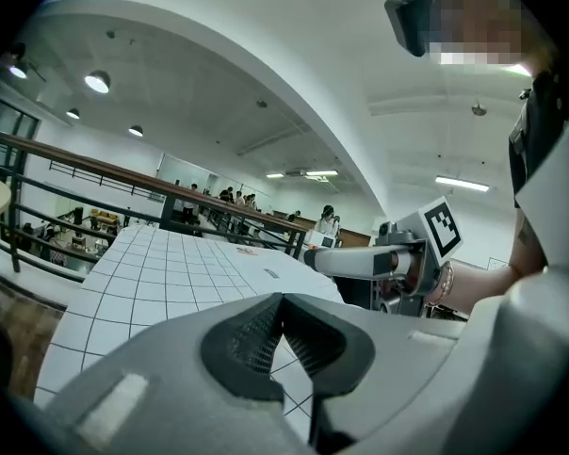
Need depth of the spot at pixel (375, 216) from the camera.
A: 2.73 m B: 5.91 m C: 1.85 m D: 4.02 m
D

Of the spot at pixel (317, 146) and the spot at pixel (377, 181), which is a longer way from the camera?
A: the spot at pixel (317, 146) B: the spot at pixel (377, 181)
A

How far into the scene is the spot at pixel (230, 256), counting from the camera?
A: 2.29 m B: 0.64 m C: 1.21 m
B

